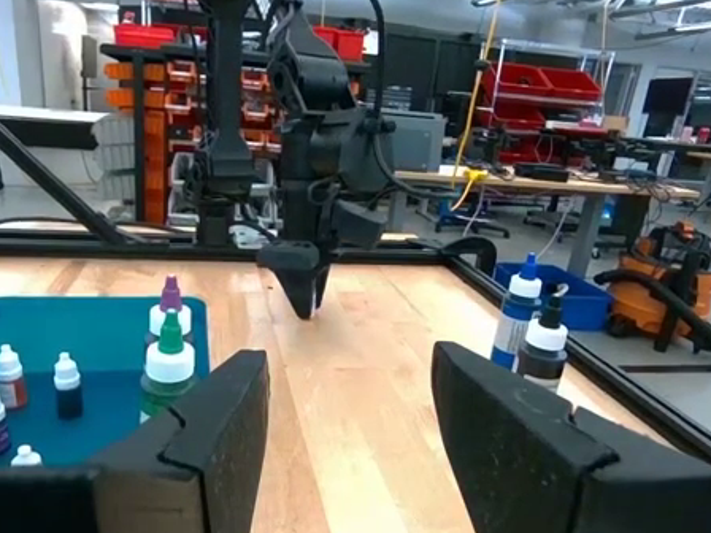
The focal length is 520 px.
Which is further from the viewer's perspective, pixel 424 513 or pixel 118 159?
pixel 118 159

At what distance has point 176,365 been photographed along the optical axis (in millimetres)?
283

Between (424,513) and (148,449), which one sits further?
(424,513)

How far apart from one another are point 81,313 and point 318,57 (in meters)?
0.337

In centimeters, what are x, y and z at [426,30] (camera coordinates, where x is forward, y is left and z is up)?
(431.7, -56.8, 193.6)

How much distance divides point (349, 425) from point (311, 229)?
0.219 m

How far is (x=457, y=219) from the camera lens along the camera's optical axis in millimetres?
3631

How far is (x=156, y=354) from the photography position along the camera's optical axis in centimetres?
28.5

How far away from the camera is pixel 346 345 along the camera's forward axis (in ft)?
1.775

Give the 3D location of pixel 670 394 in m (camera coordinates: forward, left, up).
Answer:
(2.286, -1.314, -0.538)

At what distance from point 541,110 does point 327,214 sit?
3.562 m

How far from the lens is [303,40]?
534 mm

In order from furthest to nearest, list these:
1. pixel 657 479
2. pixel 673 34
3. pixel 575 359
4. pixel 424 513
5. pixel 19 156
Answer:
pixel 673 34
pixel 19 156
pixel 575 359
pixel 424 513
pixel 657 479

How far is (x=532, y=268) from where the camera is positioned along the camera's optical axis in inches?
19.85

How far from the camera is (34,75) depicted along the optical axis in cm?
387.7

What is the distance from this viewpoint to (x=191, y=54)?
236.0cm

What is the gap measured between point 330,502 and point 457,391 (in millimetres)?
269

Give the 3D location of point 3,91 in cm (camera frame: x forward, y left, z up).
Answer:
(372.7, 273.6, 137.2)

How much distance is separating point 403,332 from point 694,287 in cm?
256.7

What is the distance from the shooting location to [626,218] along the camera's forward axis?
373.8 cm

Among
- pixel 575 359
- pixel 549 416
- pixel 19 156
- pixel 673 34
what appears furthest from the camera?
pixel 673 34

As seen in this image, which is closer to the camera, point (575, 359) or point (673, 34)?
point (575, 359)

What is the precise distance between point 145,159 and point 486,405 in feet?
8.969
